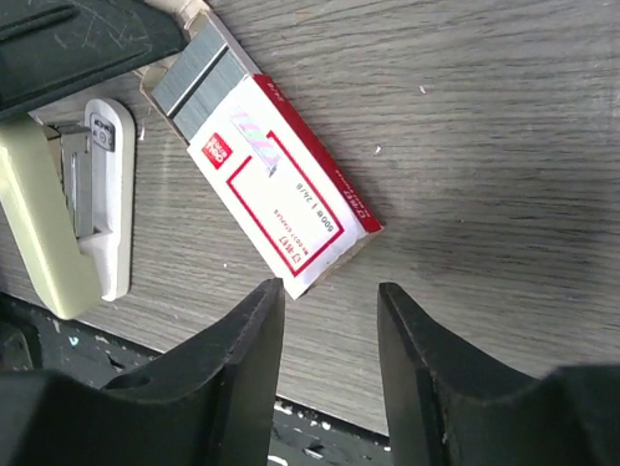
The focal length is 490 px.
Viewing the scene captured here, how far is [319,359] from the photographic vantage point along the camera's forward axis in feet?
0.634

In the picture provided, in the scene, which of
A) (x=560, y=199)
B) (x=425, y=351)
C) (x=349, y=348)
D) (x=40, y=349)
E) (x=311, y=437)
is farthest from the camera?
(x=40, y=349)

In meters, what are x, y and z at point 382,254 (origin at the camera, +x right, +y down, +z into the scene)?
(0.024, 0.007, 0.162)

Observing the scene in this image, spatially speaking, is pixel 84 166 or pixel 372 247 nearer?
pixel 372 247

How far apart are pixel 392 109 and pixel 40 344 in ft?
1.097

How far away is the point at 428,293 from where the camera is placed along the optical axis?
155 mm

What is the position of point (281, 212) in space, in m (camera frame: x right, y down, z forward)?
(-0.009, -0.007, 0.165)

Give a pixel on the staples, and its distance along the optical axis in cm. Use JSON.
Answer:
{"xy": [194, 67], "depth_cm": 17.6}

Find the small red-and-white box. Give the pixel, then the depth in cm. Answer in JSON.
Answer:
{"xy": [281, 199], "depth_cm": 16.5}

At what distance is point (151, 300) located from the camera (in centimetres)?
25.9

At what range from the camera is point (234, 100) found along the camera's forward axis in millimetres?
168

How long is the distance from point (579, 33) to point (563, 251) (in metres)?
0.054

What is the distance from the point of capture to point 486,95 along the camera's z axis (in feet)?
0.423

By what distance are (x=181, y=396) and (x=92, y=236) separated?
201 mm

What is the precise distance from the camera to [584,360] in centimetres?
13.0

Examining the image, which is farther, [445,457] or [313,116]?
[313,116]

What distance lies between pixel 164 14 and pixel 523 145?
5.16 inches

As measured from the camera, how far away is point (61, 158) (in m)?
0.211

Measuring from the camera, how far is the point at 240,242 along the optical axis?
204 mm
